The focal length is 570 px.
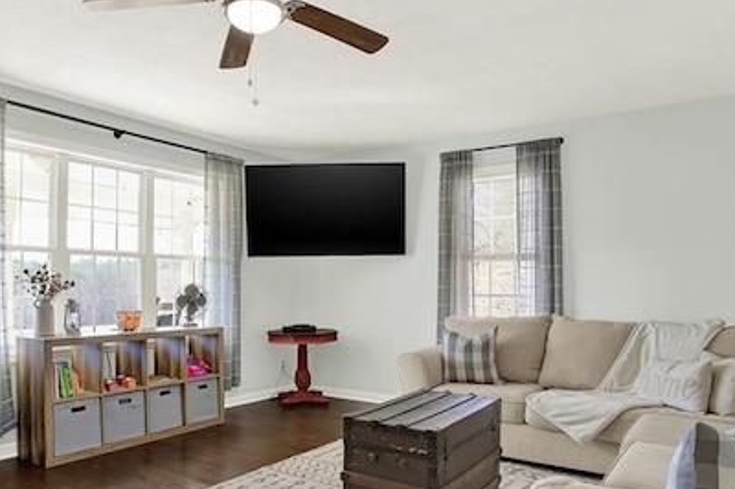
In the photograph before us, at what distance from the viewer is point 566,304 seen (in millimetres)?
4554

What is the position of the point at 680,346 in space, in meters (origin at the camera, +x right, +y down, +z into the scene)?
(1.94, 0.64, 3.54)

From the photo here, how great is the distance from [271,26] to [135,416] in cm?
288

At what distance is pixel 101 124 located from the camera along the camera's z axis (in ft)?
14.1

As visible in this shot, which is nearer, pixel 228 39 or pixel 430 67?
pixel 228 39

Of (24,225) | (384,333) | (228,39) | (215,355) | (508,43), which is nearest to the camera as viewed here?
(228,39)

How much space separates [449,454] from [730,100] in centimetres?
330

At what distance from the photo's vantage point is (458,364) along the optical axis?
13.2 feet

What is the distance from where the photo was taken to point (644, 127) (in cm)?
435

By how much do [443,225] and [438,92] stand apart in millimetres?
1394

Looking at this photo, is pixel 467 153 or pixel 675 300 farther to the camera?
pixel 467 153

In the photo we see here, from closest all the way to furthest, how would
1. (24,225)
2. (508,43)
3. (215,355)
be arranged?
(508,43)
(24,225)
(215,355)

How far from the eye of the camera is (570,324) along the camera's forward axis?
163 inches

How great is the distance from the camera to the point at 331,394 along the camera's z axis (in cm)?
566

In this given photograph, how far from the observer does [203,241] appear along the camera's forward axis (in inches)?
199

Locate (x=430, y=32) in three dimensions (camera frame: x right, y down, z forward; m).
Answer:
(0.32, -1.09, 3.04)

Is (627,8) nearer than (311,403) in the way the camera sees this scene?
Yes

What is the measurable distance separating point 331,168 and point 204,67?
188 cm

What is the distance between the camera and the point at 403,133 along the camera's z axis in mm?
5079

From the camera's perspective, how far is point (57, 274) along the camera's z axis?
381 cm

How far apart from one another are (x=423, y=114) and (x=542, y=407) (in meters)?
2.37

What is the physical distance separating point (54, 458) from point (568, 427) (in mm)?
3122

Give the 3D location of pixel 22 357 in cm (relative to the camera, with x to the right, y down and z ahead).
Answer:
(-227, 75, 360)
